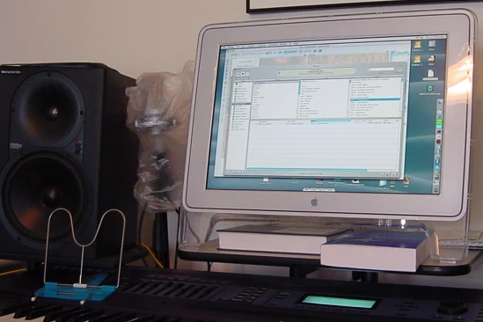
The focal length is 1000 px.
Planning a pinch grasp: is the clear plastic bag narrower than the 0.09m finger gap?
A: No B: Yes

A

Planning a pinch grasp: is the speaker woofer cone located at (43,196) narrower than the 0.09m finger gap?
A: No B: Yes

A

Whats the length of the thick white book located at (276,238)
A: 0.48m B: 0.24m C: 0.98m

B

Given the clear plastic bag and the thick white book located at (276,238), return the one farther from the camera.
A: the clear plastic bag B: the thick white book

A

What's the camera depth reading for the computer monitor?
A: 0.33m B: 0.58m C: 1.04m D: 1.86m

D

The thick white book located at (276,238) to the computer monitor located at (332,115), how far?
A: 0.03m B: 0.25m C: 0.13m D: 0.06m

B

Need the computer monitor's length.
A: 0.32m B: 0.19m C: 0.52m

C

